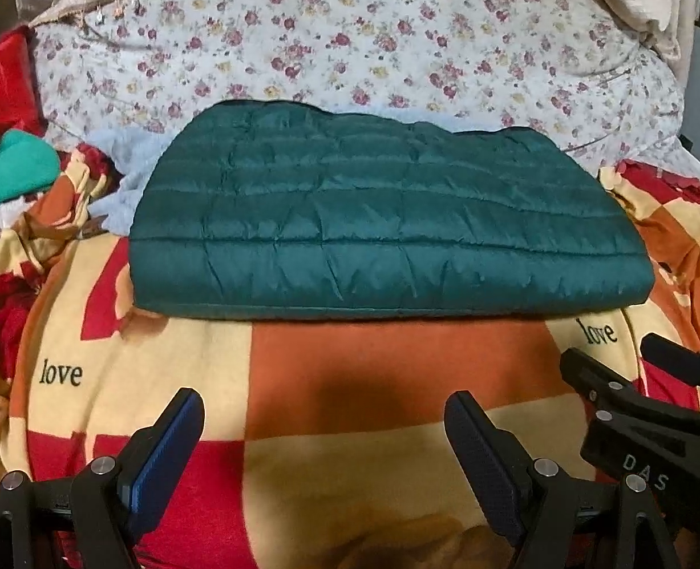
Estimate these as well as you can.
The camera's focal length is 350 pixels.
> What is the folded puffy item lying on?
It is lying on a soft blanket with blocks of red, orange and cream.
> Please identify which of pixel (314, 299) and pixel (96, 260) is nearest the camera.
Pixel (314, 299).
> If I'm looking through this camera, how far away is pixel (278, 213) in cm?
22.4 centimeters.
> Work out which of the flowered quilt near (329, 36) and the checked blanket near (306, 384) is closer to the camera.
The checked blanket.
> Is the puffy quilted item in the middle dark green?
Yes, dark green.
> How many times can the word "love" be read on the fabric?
Two times.
